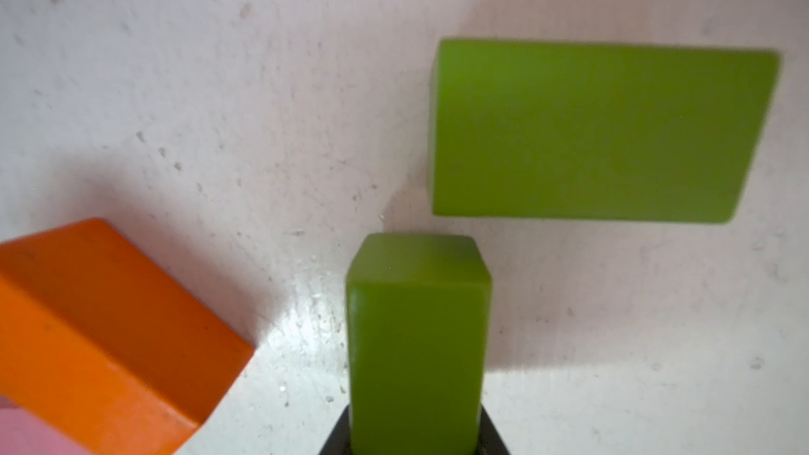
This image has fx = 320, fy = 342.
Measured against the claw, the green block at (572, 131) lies right.
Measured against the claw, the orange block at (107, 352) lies left.
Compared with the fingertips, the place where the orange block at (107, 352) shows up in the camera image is higher.
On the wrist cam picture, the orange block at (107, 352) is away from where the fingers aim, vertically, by 32 mm up.
